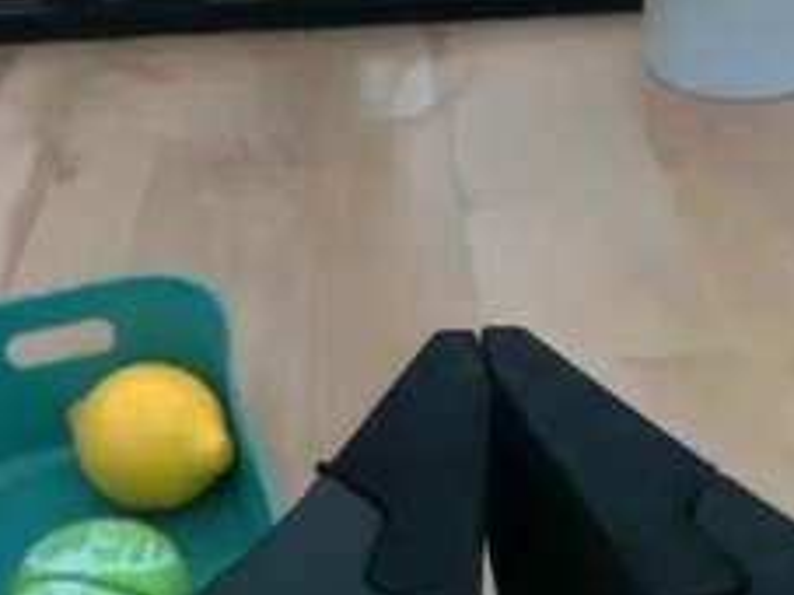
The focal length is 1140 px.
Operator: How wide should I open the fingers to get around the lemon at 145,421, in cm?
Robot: About 4.1 centimetres.
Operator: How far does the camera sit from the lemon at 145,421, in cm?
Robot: About 33.2 centimetres.
